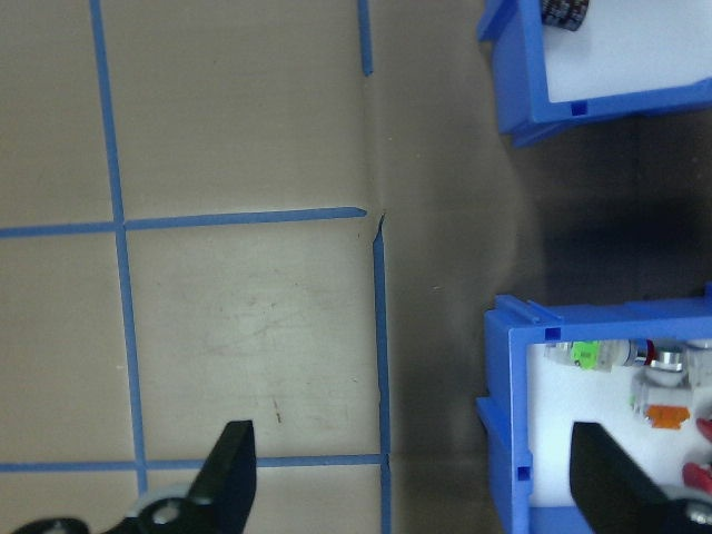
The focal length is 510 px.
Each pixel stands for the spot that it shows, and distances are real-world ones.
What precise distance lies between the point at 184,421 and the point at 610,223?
0.441 meters

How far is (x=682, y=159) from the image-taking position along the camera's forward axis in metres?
0.458

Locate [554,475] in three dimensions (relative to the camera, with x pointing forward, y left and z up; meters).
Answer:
(0.466, -0.176, -0.189)

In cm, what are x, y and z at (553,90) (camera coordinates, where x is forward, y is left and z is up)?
(44.5, -16.7, 15.3)

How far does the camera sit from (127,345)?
49.4 cm

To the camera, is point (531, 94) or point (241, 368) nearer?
point (531, 94)

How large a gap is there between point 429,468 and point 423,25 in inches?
16.15

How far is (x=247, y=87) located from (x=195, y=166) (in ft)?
0.283

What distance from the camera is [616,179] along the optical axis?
462mm

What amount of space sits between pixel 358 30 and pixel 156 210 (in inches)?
9.72

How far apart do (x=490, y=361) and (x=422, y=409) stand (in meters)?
0.085

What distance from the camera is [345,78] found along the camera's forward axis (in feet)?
1.514

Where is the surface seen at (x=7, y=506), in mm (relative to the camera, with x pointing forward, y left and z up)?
(515, 356, -241)

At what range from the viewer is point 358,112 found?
18.28 inches

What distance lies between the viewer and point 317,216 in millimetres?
475

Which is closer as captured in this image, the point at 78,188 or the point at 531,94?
the point at 531,94

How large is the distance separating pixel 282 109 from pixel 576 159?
0.269 metres

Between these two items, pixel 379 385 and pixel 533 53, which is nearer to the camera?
pixel 533 53

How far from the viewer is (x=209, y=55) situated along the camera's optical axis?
18.26 inches

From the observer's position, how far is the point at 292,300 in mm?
484

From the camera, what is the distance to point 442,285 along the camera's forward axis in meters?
0.477
